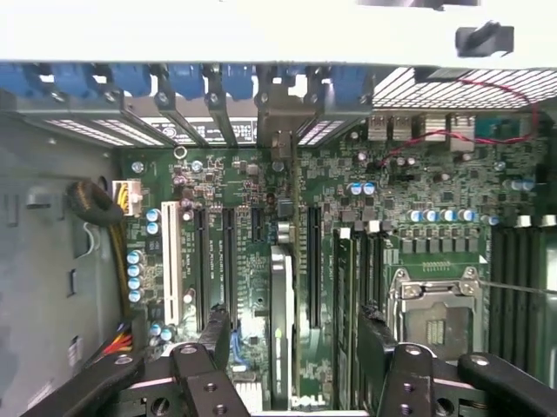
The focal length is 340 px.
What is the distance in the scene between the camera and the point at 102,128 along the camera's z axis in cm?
16.9

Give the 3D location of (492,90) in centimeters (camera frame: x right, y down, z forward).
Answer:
(11.6, -6.6, 18.3)

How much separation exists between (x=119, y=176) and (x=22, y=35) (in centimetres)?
15.7

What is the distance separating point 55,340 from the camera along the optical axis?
0.172 meters

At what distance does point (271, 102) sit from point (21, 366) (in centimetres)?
15.7

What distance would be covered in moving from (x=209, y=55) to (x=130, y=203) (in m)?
0.152

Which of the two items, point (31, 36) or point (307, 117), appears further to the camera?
point (307, 117)

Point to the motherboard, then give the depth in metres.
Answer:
(251, 182), 0.250 metres

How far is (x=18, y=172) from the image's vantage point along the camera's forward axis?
5.81 inches

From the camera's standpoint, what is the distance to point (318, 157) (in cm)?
25.3

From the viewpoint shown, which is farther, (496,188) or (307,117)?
(496,188)

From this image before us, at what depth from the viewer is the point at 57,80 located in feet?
0.405

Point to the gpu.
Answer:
(279,321)

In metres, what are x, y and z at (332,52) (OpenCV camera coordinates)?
(0.016, -0.047, 0.100)

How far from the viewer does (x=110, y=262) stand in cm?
23.7

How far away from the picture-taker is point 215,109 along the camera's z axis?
14.1 centimetres

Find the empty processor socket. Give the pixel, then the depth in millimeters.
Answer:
[435, 314], 262 millimeters

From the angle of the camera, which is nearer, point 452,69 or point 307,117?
point 452,69

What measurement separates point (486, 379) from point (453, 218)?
0.193 metres

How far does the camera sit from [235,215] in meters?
0.250
